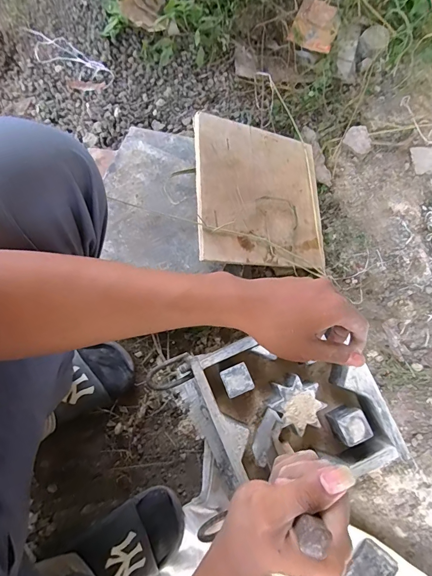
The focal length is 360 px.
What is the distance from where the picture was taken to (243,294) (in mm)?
317

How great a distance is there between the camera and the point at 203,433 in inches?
23.74

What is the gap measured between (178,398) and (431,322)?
0.480m

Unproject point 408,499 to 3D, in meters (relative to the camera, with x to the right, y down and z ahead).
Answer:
(0.322, 0.353, 0.597)

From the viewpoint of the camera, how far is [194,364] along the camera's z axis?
499 millimetres

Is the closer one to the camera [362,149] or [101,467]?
[101,467]

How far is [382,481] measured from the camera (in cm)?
60.3

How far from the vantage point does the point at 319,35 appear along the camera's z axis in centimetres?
69.4

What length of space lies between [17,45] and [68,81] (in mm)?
121

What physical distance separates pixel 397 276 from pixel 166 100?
562 mm

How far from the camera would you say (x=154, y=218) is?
59.8cm

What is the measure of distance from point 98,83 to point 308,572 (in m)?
0.794

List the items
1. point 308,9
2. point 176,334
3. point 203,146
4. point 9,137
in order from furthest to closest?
point 308,9, point 176,334, point 203,146, point 9,137

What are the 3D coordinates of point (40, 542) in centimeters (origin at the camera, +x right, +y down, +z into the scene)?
(-27.0, 39.1, 55.0)

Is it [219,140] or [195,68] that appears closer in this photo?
[219,140]

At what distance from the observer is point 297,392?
0.497 metres

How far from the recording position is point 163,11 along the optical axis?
70.9 centimetres

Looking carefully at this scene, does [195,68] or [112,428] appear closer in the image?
[112,428]

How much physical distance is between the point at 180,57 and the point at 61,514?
853 mm

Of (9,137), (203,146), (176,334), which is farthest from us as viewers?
(176,334)

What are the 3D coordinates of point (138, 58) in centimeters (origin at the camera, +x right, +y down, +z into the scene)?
(-15.4, -45.6, 70.9)

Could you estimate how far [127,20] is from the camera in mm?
686

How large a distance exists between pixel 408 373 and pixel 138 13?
0.836m
